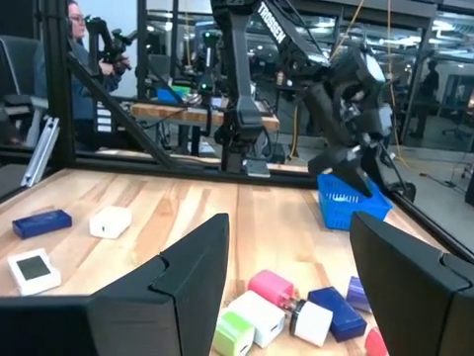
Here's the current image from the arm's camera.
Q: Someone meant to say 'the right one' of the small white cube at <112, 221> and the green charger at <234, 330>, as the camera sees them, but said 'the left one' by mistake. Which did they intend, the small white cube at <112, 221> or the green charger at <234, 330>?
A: the green charger
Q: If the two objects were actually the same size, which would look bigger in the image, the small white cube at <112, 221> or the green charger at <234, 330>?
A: the green charger
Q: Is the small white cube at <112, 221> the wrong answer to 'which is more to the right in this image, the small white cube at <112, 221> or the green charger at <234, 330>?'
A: yes
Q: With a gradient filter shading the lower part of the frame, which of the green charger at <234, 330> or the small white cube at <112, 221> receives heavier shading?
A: the green charger
